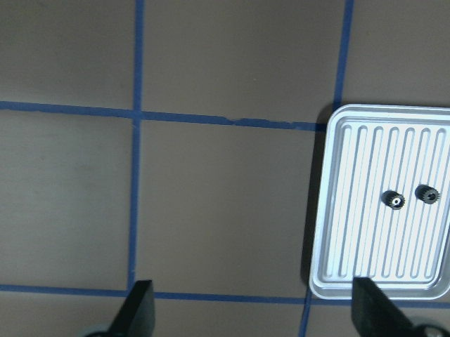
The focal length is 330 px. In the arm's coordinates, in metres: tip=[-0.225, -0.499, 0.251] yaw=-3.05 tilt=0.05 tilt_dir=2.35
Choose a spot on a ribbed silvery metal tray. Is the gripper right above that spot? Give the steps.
Ribbed silvery metal tray: pixel (383, 147)
Where the gripper would land: (229, 183)
Offset right in the image ≈ 0.195 m
Offset up in the image ≈ 0.041 m
Image right, in the arm's axes = (cos(yaw), sin(yaw)) = (cos(-3.05), sin(-3.05)) = (-0.996, -0.091)
Image up, in the arm's axes = (-sin(yaw), cos(yaw)) = (0.091, -0.996)
Move = offset right × image right + offset up × image up = 0.195 × (-0.996, -0.091) + 0.041 × (0.091, -0.996) = (-0.190, -0.059) m
Target = tip + move = (-0.225, -0.499) + (-0.190, -0.059) = (-0.415, -0.558) m
Length of the move = √((-0.190)² + (-0.059)²) = 0.199 m
Lined up (within 0.02 m)? 0.199 ≥ 0.02, so no
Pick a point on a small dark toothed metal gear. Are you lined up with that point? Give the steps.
Small dark toothed metal gear: pixel (425, 193)
Where the gripper would land: (229, 183)
Offset right in the image ≈ 0.248 m
Offset up in the image ≈ -0.017 m
Image right, in the arm's axes = (cos(yaw), sin(yaw)) = (cos(-3.05), sin(-3.05)) = (-0.996, -0.091)
Image up, in the arm's axes = (-sin(yaw), cos(yaw)) = (0.091, -0.996)
Move = offset right × image right + offset up × image up = 0.248 × (-0.996, -0.091) + (-0.017) × (0.091, -0.996) = (-0.249, -0.006) m
Target = tip + move = (-0.225, -0.499) + (-0.249, -0.006) = (-0.474, -0.505) m
Length of the move = √((-0.249)² + (-0.006)²) = 0.249 m
Lined up (within 0.02 m)? 0.249 ≥ 0.02, so no
